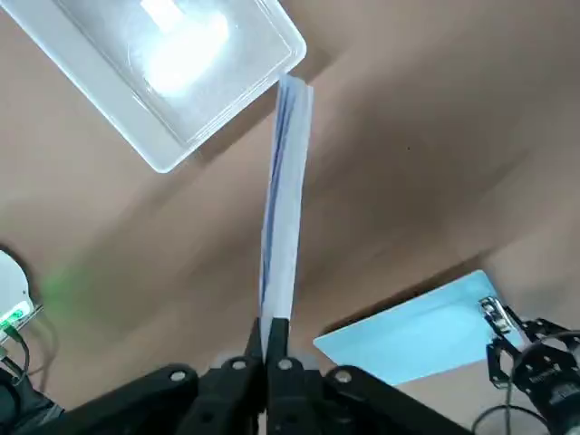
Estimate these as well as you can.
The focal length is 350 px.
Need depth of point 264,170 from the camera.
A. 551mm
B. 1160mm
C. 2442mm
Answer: A.
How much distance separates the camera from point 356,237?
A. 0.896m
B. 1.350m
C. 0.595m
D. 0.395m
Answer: C.
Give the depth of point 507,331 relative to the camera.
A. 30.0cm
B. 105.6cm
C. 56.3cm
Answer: C.
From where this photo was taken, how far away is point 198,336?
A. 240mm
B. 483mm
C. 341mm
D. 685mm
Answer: D.
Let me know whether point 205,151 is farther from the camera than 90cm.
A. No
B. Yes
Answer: A.
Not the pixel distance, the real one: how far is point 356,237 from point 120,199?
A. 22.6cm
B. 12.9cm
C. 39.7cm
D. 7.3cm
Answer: C.
